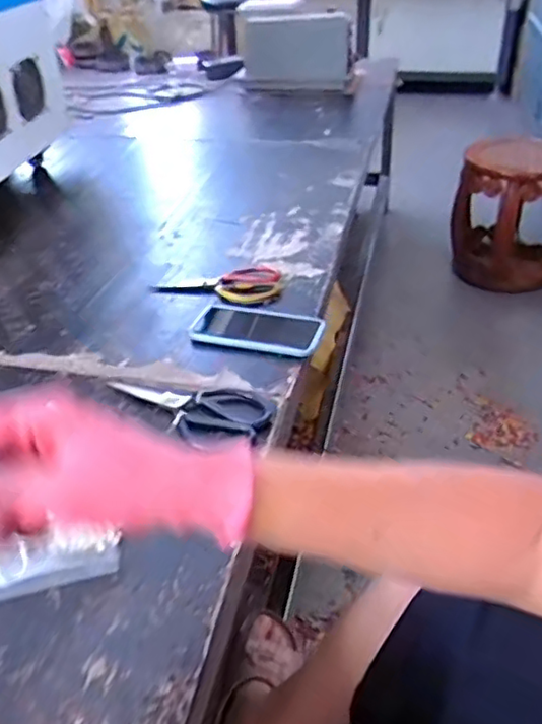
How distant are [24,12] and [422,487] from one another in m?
1.271

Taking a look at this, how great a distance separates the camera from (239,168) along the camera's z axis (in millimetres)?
1411

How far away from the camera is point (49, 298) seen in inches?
37.78

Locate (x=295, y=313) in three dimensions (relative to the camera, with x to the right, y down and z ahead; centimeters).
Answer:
(3.4, -6.7, 88.8)

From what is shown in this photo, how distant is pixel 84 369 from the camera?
2.636 ft

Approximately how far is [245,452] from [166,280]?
2.228 ft

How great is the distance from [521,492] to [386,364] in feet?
4.163

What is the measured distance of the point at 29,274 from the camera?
103.3 centimetres

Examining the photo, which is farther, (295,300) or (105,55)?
(105,55)

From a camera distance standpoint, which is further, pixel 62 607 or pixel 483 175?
pixel 483 175

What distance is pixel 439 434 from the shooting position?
1.441 m

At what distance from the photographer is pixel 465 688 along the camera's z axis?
574 millimetres

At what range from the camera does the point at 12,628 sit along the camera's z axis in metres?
0.529

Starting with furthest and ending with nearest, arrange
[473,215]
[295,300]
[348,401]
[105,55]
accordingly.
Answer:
[105,55] → [473,215] → [348,401] → [295,300]

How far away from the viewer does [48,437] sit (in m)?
0.324

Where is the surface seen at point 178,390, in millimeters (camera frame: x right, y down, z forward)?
(-107, 32, 752)

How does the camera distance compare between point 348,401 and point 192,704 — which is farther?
point 348,401

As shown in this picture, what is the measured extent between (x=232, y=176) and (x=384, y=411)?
0.631m

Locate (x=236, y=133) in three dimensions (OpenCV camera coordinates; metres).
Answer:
(-0.095, -0.641, 1.797)

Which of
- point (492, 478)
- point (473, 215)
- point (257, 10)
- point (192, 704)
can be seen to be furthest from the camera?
point (473, 215)

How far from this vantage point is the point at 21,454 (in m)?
0.320

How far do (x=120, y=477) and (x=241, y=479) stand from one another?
0.202 feet

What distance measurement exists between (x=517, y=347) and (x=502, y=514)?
60.45 inches
